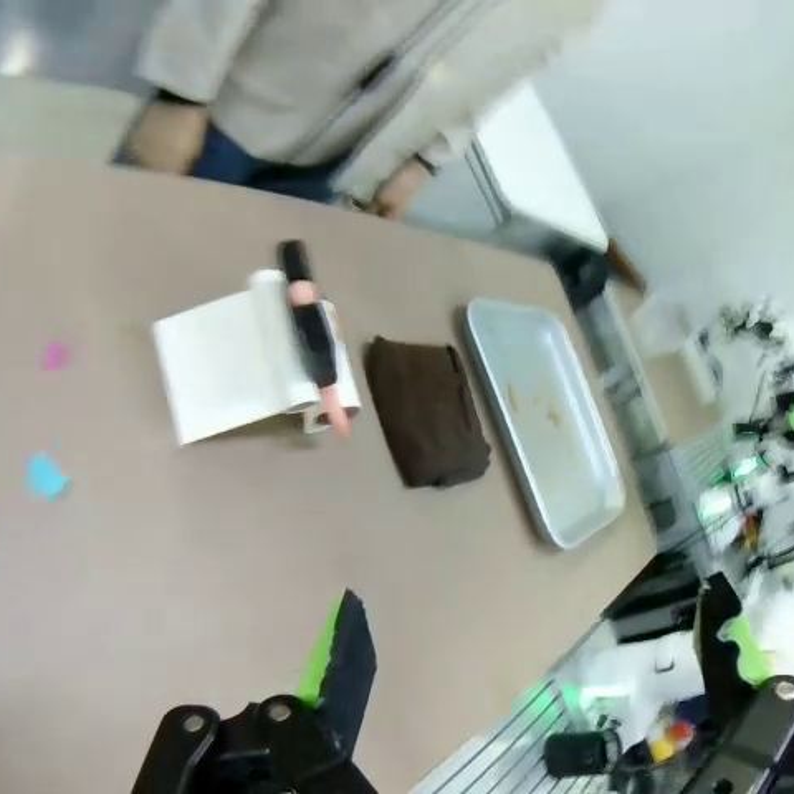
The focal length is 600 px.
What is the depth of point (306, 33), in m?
0.527
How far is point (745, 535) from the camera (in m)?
2.203
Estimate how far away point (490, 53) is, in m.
0.642
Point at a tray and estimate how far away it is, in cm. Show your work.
Pixel: (538, 392)
Opposite edges: (503, 302), (592, 532)
Size in pixels = √((592 − 503)² + (532 − 302)²) = 247 px
Real size ≈ 36.9 cm
Distance = focal length × real size / size in pixels = 600 × 36.9 / 247 = 89.6 cm
